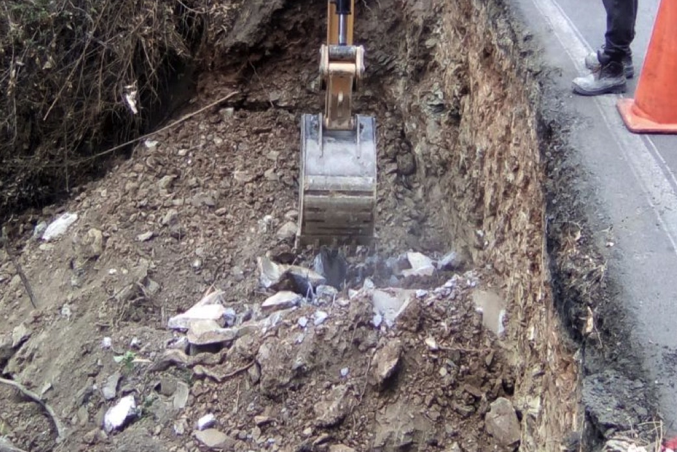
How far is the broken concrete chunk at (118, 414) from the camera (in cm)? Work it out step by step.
Endpoints: (102, 427), (136, 401)
True span ≈ 19.8 cm
Apparent span = sqrt((136 - 102)^2 + (427 - 401)^2) = 43 px
Focal length ≈ 920 px
Depth = focal length * true span / apparent span = 920 * 19.8 / 43 = 423.6 cm
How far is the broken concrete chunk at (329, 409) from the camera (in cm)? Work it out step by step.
Endpoints: (332, 387), (332, 427)
True span ≈ 17.8 cm
Apparent span = 427 - 387 = 40 px
Depth = focal length * true span / apparent span = 920 * 17.8 / 40 = 409.4 cm
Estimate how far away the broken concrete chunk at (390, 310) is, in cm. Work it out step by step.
Endpoints: (372, 297), (414, 297)
True span ≈ 21.3 cm
Apparent span = 414 - 372 = 42 px
Depth = focal length * true span / apparent span = 920 * 21.3 / 42 = 466.6 cm
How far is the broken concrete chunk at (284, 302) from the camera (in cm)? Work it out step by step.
Endpoints: (260, 308), (302, 297)
True span ≈ 23.9 cm
Apparent span = sqrt((302 - 260)^2 + (308 - 297)^2) = 43 px
Depth = focal length * true span / apparent span = 920 * 23.9 / 43 = 511.3 cm
